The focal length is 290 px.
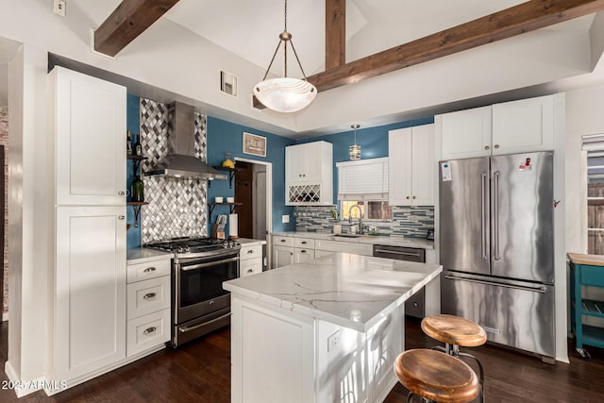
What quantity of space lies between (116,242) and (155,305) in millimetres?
710

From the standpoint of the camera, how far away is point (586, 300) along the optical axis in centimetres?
301

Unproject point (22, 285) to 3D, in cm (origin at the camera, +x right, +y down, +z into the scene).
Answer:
(-206, 62, 215)

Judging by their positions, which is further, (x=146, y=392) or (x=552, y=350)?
(x=552, y=350)

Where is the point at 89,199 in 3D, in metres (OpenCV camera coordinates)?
(-1.70, -0.02, 2.34)

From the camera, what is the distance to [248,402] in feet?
5.59

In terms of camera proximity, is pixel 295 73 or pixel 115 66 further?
pixel 295 73

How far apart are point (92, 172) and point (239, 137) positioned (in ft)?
7.32

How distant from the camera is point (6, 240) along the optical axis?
11.4ft

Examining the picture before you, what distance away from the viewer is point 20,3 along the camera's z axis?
6.95 feet

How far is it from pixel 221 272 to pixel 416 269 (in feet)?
6.81

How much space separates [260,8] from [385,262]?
296cm

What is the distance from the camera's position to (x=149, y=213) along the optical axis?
331 cm

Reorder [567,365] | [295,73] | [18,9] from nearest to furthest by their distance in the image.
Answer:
[18,9], [567,365], [295,73]

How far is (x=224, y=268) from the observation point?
3277mm

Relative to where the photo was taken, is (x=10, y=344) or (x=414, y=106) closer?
(x=10, y=344)

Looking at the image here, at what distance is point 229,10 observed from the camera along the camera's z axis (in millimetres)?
3086

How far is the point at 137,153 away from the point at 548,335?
4.33m

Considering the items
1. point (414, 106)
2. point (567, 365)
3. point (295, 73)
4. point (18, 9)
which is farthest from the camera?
point (295, 73)

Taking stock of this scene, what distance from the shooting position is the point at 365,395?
6.08 feet

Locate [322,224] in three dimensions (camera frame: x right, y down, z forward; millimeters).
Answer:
(345, 386, 4984)

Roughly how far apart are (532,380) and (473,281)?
90 centimetres

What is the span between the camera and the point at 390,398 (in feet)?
7.06
